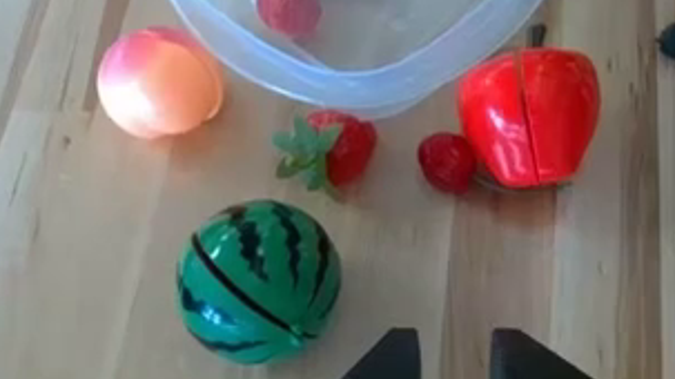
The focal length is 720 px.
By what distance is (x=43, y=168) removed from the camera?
0.355 meters

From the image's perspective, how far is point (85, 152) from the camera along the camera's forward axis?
1.166ft

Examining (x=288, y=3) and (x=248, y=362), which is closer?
(x=248, y=362)

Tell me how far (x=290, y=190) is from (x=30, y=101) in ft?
0.476

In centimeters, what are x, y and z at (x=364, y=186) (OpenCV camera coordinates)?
(1.2, -0.1, 32.4)

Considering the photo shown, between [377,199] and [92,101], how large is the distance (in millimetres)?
153

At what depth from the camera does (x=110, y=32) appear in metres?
0.385

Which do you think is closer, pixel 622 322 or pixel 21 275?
pixel 622 322

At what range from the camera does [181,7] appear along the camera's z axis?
377 mm

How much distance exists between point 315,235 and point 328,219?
0.162 feet

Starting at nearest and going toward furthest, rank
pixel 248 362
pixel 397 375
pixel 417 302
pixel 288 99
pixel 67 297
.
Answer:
pixel 397 375 < pixel 248 362 < pixel 417 302 < pixel 67 297 < pixel 288 99

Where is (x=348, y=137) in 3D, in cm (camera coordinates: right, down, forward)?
(0.5, -2.2, 31.0)

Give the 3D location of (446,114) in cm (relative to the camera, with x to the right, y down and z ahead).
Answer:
(5.1, -3.4, 33.2)

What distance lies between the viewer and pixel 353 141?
0.312 metres

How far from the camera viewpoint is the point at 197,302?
258 millimetres

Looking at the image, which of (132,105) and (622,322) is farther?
(132,105)

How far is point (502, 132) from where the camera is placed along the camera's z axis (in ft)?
0.927

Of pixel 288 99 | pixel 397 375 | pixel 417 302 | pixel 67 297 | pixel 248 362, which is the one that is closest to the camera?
pixel 397 375

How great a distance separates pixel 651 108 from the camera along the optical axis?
317 millimetres

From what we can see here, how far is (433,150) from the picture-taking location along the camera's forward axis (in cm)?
30.8

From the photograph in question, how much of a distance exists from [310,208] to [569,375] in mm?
241

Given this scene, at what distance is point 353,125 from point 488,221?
71 millimetres

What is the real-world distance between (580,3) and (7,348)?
12.02 inches
